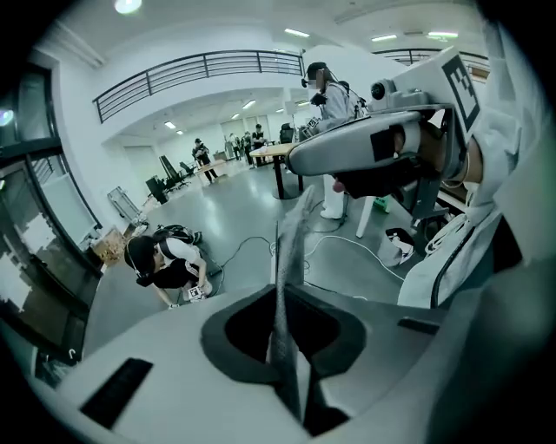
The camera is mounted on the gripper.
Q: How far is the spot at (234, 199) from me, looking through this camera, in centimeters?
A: 240.9 cm, roughly.
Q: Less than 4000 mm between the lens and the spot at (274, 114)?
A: no
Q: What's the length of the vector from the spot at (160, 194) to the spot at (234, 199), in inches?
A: Somewhere around 149.2 in.
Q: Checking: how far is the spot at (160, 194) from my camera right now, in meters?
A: I'd estimate 3.794 m.
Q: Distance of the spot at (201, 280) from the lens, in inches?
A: The spot at (201, 280) sits about 35.9 in away.
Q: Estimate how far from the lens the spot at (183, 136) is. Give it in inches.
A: The spot at (183, 136) sits about 207.3 in away.
